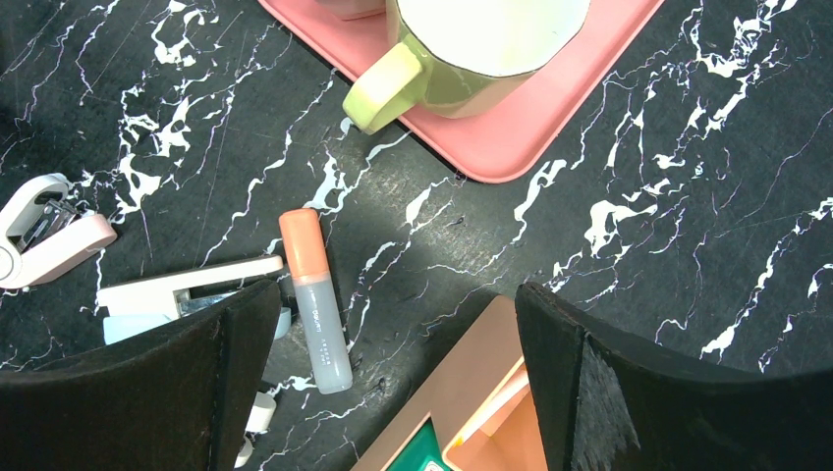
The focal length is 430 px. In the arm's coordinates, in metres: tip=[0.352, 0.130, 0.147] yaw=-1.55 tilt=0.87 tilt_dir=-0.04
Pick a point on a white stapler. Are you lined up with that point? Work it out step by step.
White stapler: pixel (43, 236)
Going straight down, the gripper lands at: (388, 265)
Gap right in the picture ~ -0.199 m
Gap up in the picture ~ 0.020 m
Picture right, in the arm's axes = (cos(yaw), sin(yaw)) = (cos(-1.55), sin(-1.55)) = (0.021, -1.000)
Picture up, in the arm's axes = (-sin(yaw), cos(yaw)) = (1.000, 0.021)
Move = gap right * picture right + gap up * picture up = -0.199 * (0.021, -1.000) + 0.020 * (1.000, 0.021) = (0.016, 0.199) m
New position = tip + move = (0.352, 0.130) + (0.016, 0.199) = (0.368, 0.329) m
Distance to move = sqrt(0.016**2 + 0.199**2) = 0.200 m
Lined up (within 0.02 m)? 0.200 >= 0.02, so no
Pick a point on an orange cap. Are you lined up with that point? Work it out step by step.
Orange cap: pixel (305, 244)
Going straight down, the gripper lands at: (388, 265)
Gap right in the picture ~ -0.051 m
Gap up in the picture ~ 0.014 m
Picture right, in the arm's axes = (cos(yaw), sin(yaw)) = (cos(-1.55), sin(-1.55)) = (0.021, -1.000)
Picture up, in the arm's axes = (-sin(yaw), cos(yaw)) = (1.000, 0.021)
Move = gap right * picture right + gap up * picture up = -0.051 * (0.021, -1.000) + 0.014 * (1.000, 0.021) = (0.013, 0.051) m
New position = tip + move = (0.352, 0.130) + (0.013, 0.051) = (0.365, 0.181) m
Distance to move = sqrt(0.013**2 + 0.051**2) = 0.053 m
Lined up (within 0.02 m)? 0.053 >= 0.02, so no
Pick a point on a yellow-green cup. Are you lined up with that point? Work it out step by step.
Yellow-green cup: pixel (472, 50)
Going straight down, the gripper lands at: (388, 265)
Gap right in the picture ~ 0.032 m
Gap up in the picture ~ 0.091 m
Picture right, in the arm's axes = (cos(yaw), sin(yaw)) = (cos(-1.55), sin(-1.55)) = (0.021, -1.000)
Picture up, in the arm's axes = (-sin(yaw), cos(yaw)) = (1.000, 0.021)
Move = gap right * picture right + gap up * picture up = 0.032 * (0.021, -1.000) + 0.091 * (1.000, 0.021) = (0.092, -0.030) m
New position = tip + move = (0.352, 0.130) + (0.092, -0.030) = (0.444, 0.100) m
Distance to move = sqrt(0.092**2 + (-0.030)**2) = 0.097 m
Lined up (within 0.02 m)? 0.097 >= 0.02, so no
